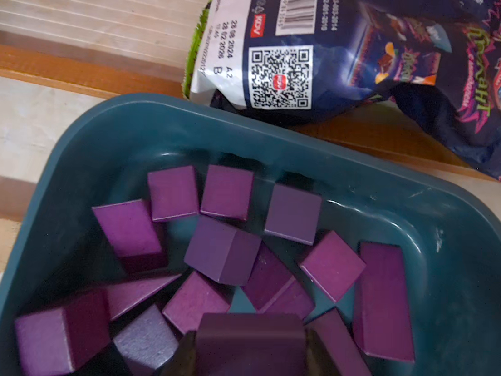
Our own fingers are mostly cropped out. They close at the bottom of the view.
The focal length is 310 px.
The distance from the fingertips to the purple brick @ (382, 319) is 12.7 cm.
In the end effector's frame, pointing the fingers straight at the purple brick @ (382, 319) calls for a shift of 8.2 cm right and 7.0 cm down.
